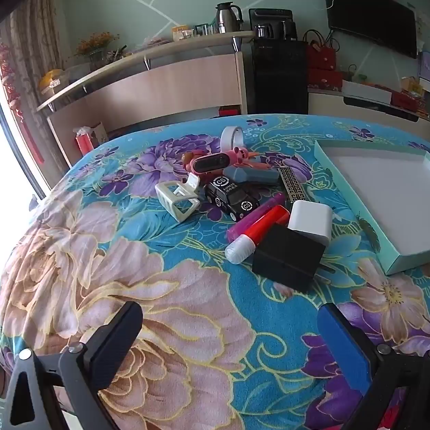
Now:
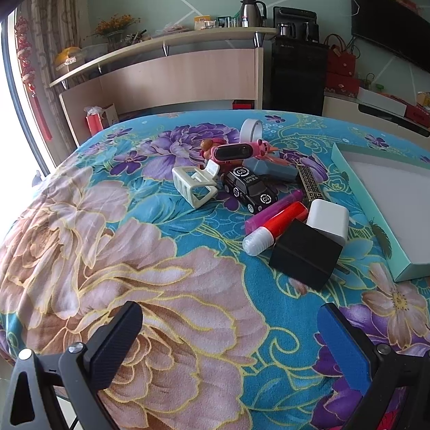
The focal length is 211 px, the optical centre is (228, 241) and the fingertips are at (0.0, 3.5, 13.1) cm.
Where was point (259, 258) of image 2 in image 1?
[243, 266]
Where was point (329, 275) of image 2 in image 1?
[311, 276]
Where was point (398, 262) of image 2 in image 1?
[387, 254]
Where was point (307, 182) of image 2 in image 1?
[289, 183]
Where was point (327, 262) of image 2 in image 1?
[309, 264]
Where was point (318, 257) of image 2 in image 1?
[299, 259]
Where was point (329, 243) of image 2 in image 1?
[311, 244]
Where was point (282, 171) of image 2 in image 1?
[262, 175]
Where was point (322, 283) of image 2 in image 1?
[306, 285]
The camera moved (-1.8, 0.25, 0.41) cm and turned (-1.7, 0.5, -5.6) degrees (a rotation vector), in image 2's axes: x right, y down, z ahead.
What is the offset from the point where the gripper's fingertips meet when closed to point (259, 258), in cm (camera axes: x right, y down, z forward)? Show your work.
Same point in image 1: (243, 266)
Lens distortion: small
Corrected for the turn = (243, 266) rotated by (1.7, -0.5, 5.6) degrees = (239, 261)
Disparity in x = 239 - 259 = -20 px
Pixels from centre = 239 - 228 = 11 px
Depth = (focal length * move right - pixels from centre * move ahead) / disparity = (211 * (-1.8) - 11 * 0.41) / (-20) = (-379.8 - 4.51) / (-20) = -384.31 / (-20) = 19.2 cm
Right of the camera = (x - centre x) * depth / focal length = (259 - 228) * 19.2 / 211 = 2.8 cm
Down from the camera = (y - centre y) * depth / focal length = (258 - 241) * 19.2 / 211 = 1.5 cm
From the fingertips = (right, down, depth) - fingertips = (2.8, 1.5, 19.2) - (0.0, 3.5, 13.1) = (2.8, -2.0, 6.1) cm
If I closed now, would that point be between the fingertips? no
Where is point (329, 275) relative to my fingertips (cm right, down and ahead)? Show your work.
Same point in image 1: (311, 276)
Lens distortion: too large to triangulate
Estimated depth ≈ 14.4 cm
Right of the camera ≈ 7.6 cm
Down from the camera ≈ 2.6 cm
From the fingertips = (right, down, depth) - fingertips = (7.6, 2.6, 14.4) - (0.0, 3.5, 13.1) = (7.6, -0.9, 1.3) cm
If I closed now, would that point be between the fingertips? no
